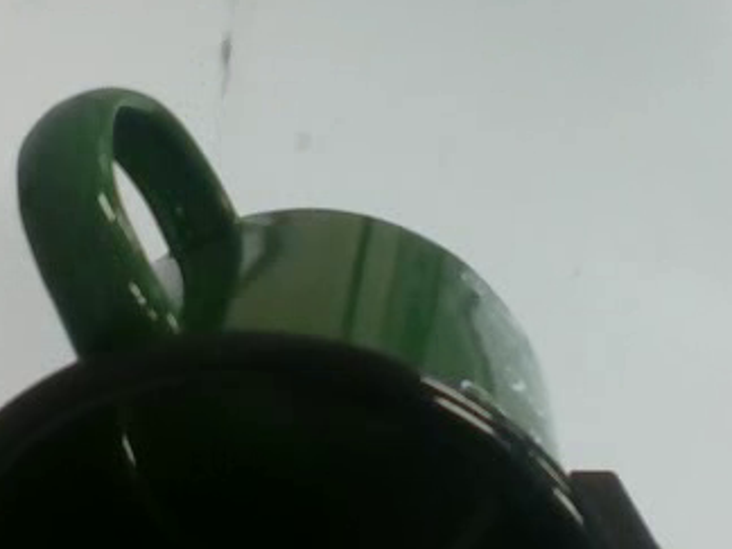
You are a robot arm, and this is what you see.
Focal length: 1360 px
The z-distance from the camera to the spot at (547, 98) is 0.66 meters.
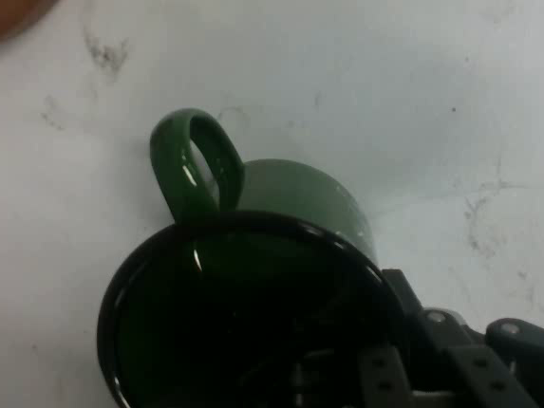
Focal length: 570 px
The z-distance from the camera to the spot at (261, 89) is 0.26 meters.
